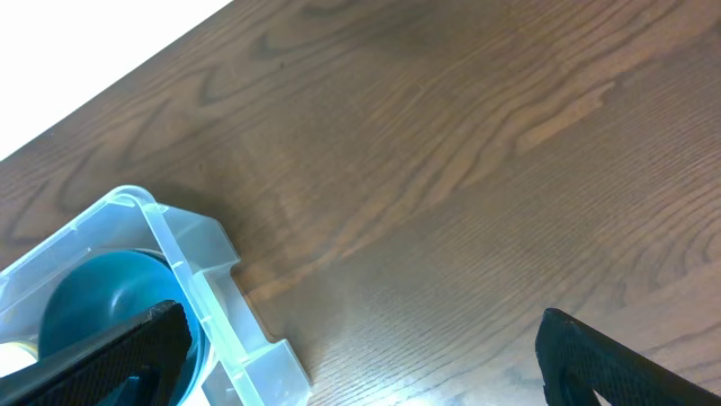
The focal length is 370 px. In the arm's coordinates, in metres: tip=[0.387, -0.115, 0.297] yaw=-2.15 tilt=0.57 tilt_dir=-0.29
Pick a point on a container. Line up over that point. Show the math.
Container: pixel (259, 377)
Spot straight below the gripper: (408, 267)
Offset right in the image ≈ -0.123 m
Offset up in the image ≈ -0.091 m
Image right, in the arm's axes = (cos(yaw), sin(yaw)) = (cos(-2.15), sin(-2.15)) = (-0.547, -0.837)
Image up, in the arm's axes = (-sin(yaw), cos(yaw)) = (0.837, -0.547)
Move = offset right * image right + offset up * image up = -0.123 * (-0.547, -0.837) + (-0.091) * (0.837, -0.547) = (-0.009, 0.153) m
New position = tip + move = (0.387, -0.115) + (-0.009, 0.153) = (0.378, 0.038) m
Distance to move = sqrt((-0.009)^2 + 0.153^2) = 0.153 m
Already lined up (within 0.02 m)? 0.153 >= 0.02, so no
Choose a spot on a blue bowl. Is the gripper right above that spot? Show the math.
Blue bowl: pixel (124, 281)
Spot straight below the gripper: (408, 267)
Offset right in the image ≈ -0.299 m
Offset up in the image ≈ -0.018 m
Image right, in the arm's axes = (cos(yaw), sin(yaw)) = (cos(-2.15), sin(-2.15)) = (-0.547, -0.837)
Image up, in the arm's axes = (-sin(yaw), cos(yaw)) = (0.837, -0.547)
Move = offset right * image right + offset up * image up = -0.299 * (-0.547, -0.837) + (-0.018) * (0.837, -0.547) = (0.148, 0.260) m
New position = tip + move = (0.387, -0.115) + (0.148, 0.260) = (0.535, 0.145) m
Distance to move = sqrt(0.148^2 + 0.260^2) = 0.299 m
Lined up (within 0.02 m)? 0.299 >= 0.02, so no
